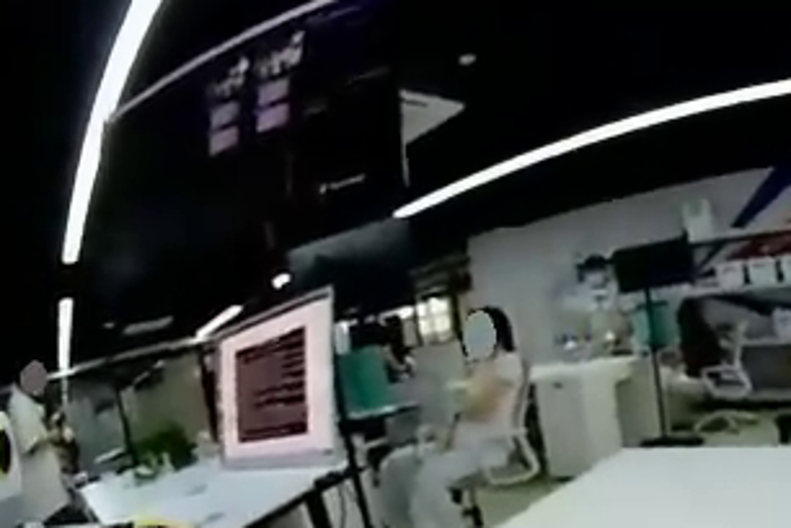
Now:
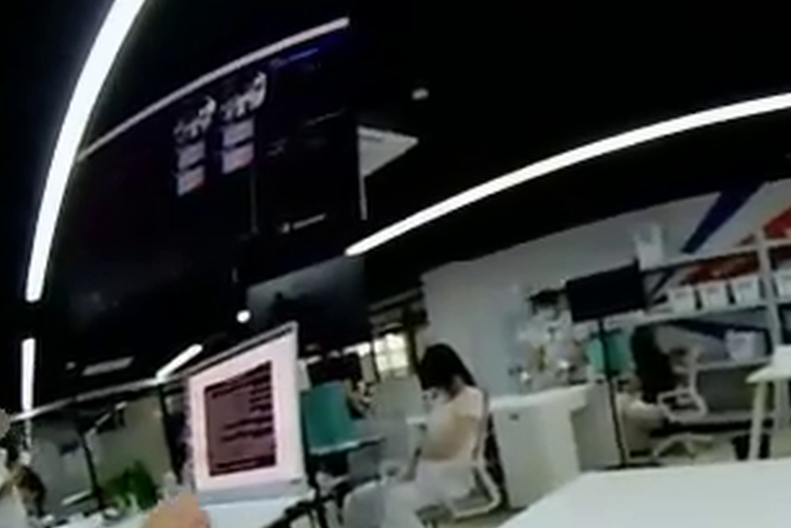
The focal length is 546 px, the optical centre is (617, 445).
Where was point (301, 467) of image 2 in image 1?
[333, 435]
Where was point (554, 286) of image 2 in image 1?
[602, 254]
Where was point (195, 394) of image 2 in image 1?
[226, 359]
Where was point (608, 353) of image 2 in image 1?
[654, 325]
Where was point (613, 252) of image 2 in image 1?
[662, 224]
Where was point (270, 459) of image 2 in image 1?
[301, 427]
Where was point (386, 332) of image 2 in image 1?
[429, 296]
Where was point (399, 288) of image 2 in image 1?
[443, 252]
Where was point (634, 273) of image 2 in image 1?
[683, 245]
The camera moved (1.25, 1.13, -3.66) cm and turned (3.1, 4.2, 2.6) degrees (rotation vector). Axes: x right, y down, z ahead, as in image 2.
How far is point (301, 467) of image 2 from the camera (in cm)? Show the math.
In image 1: (333, 435)
Lens distortion: too large to triangulate
Depth ≈ 68.7 cm
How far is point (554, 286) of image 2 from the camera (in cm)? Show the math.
In image 1: (602, 254)
Lens distortion: too large to triangulate
Depth ≈ 624.0 cm
